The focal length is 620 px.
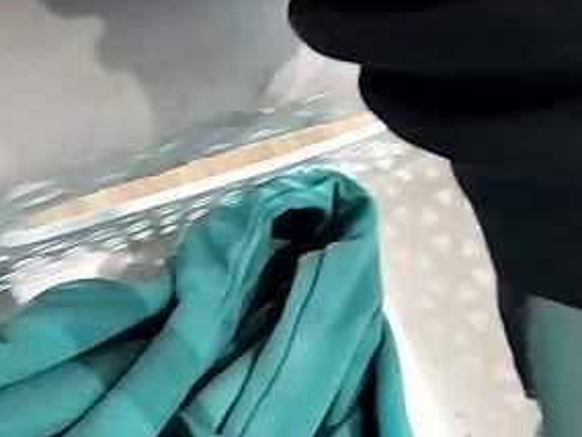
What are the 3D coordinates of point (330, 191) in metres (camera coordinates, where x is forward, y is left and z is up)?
(0.200, -0.012, 0.009)

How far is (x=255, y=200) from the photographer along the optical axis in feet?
0.61

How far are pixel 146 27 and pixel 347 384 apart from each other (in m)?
0.14

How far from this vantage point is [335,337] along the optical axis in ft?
0.63

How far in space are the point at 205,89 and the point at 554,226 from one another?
0.158 feet

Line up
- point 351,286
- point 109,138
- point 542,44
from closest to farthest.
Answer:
point 542,44 < point 109,138 < point 351,286

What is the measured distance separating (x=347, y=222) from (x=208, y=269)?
2.04 inches

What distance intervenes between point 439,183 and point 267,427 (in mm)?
125

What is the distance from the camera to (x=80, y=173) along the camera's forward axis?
91 mm

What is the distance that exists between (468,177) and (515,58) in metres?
0.02

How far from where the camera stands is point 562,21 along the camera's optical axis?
51 millimetres

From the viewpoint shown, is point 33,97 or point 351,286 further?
point 351,286

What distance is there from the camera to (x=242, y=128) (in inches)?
4.27

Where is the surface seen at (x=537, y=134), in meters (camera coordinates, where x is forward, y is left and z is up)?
(0.059, -0.021, 0.008)

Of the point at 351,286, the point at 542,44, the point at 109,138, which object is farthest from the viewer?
the point at 351,286

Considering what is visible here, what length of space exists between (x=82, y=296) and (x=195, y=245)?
0.04 metres

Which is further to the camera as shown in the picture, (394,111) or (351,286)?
(351,286)

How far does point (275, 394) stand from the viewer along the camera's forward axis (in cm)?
18.2

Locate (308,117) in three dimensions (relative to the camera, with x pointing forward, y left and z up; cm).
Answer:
(12.4, -0.3, 2.0)

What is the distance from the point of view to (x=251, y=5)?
0.09 metres

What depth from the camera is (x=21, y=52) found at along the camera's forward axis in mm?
69

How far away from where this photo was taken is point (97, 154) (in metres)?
0.09
